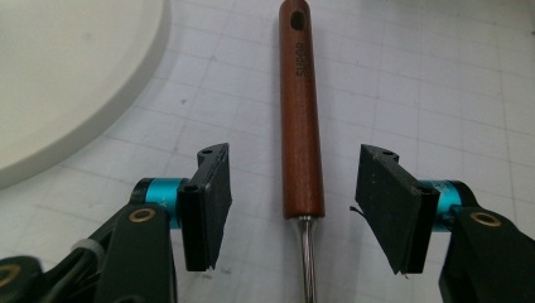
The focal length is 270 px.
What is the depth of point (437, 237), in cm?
10.9
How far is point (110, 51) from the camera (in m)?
0.14
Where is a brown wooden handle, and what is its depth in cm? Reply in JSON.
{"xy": [302, 154], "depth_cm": 11.8}
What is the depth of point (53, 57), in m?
0.14
